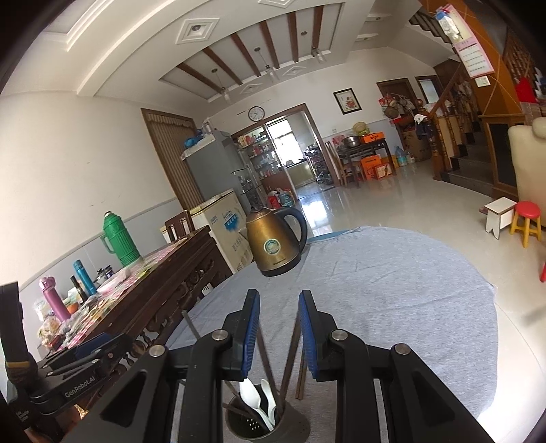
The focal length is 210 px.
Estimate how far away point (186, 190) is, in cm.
270.6
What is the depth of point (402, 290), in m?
0.38
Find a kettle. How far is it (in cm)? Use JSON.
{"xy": [275, 248], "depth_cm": 66.1}
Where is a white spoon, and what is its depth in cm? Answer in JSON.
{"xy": [249, 393], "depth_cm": 19.8}
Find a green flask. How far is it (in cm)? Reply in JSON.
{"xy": [116, 232], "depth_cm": 85.3}
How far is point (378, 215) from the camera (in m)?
2.21
